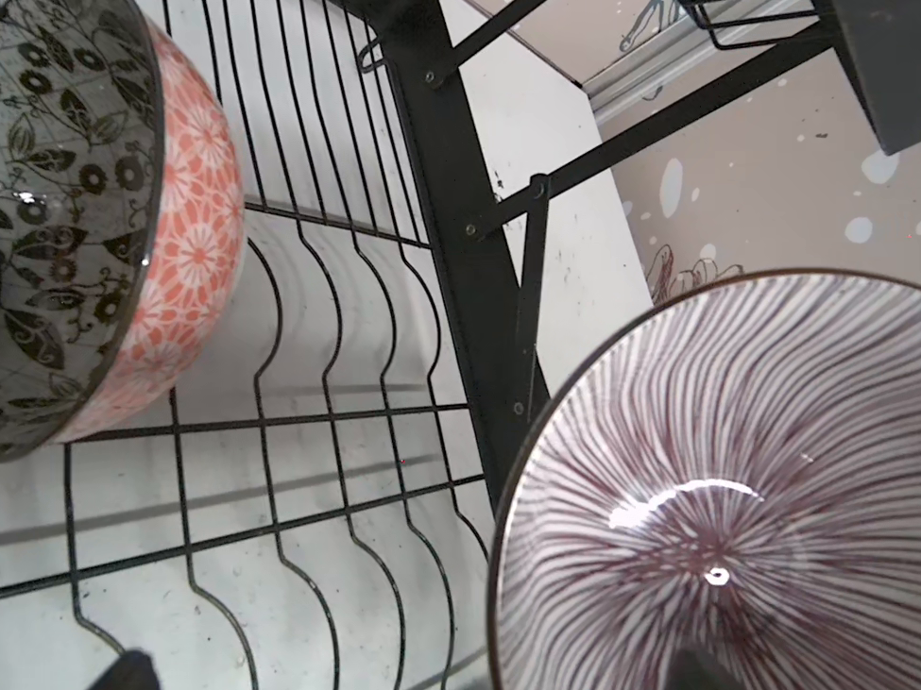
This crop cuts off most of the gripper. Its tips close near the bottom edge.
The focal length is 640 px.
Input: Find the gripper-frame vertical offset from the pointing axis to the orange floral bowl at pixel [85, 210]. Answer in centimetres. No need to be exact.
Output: Move 2 centimetres up.
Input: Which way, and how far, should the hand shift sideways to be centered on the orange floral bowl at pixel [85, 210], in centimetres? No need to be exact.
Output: Roughly 11 centimetres left.
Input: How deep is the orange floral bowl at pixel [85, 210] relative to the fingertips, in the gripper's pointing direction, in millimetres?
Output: 143 millimetres or so.
